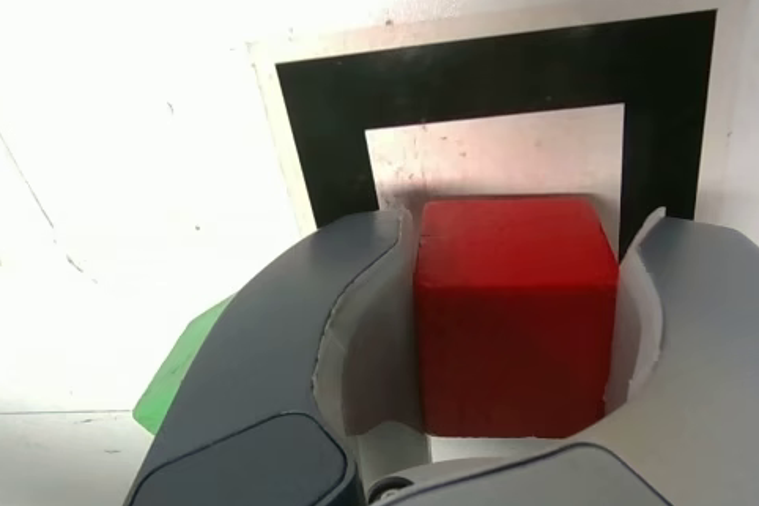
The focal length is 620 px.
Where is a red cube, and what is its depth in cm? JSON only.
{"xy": [515, 273], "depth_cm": 12.1}
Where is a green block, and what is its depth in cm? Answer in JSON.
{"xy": [158, 386], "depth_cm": 16.2}
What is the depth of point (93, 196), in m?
0.17
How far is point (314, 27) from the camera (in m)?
0.14
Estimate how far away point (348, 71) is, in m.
0.14
